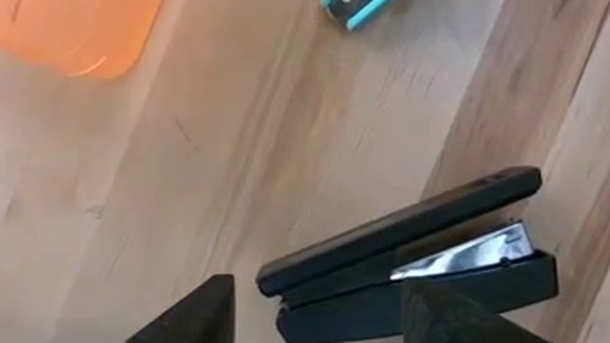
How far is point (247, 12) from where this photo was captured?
264 mm

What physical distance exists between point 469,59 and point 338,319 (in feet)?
0.426

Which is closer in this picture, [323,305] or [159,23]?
[323,305]

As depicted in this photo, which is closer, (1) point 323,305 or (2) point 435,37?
(1) point 323,305

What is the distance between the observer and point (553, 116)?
0.257 meters

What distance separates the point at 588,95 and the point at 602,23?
0.032 meters

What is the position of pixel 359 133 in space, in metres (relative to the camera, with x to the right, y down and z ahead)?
(0.024, -0.017, 0.259)

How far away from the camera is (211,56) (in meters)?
0.263

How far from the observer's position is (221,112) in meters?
0.261

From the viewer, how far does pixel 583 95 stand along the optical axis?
25.7 cm

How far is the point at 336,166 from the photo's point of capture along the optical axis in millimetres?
258

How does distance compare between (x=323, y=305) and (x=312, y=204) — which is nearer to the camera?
(x=323, y=305)

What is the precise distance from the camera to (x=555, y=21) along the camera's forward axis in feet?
0.851

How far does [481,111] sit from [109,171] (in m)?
0.174

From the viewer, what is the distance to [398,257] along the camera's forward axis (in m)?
0.229

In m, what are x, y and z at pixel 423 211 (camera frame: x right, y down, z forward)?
(0.047, 0.016, 0.229)

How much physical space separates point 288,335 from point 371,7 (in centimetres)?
14.4
